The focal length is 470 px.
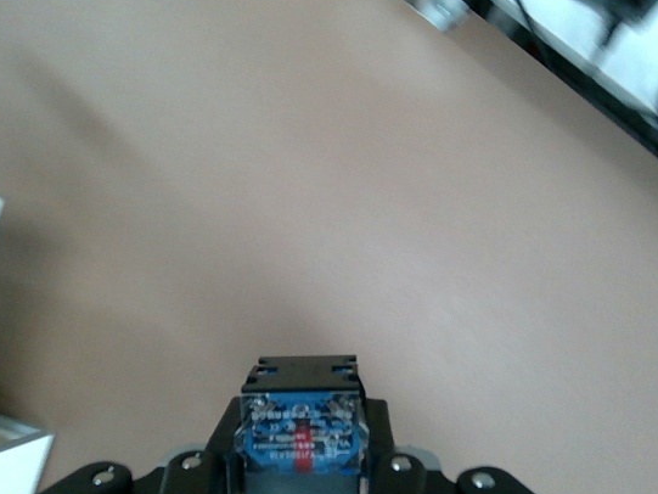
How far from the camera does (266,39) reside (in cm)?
50.0

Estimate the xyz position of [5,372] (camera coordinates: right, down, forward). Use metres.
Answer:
(-0.329, 0.128, 0.482)

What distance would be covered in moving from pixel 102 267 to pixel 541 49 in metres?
0.493

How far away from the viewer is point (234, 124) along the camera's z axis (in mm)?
491

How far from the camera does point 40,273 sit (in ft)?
1.616

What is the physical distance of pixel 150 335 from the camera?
46.9 centimetres

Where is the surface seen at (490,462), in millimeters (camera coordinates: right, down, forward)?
(146, 195, 415)

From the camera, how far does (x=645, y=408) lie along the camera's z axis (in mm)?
406

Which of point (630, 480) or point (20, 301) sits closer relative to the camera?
point (630, 480)

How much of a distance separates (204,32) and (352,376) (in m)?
0.478

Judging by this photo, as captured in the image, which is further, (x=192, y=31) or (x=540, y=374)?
(x=192, y=31)

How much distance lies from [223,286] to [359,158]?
0.606ft

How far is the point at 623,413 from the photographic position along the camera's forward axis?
0.408 m

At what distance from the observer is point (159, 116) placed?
0.502 meters

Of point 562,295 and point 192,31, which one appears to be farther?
point 192,31

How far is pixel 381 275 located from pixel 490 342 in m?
0.119

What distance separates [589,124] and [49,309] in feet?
1.869

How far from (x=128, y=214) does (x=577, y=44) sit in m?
0.479

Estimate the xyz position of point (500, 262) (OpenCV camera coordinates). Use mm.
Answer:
(162, 14, 439)

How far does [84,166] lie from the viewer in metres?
0.504

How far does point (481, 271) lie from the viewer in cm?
44.0
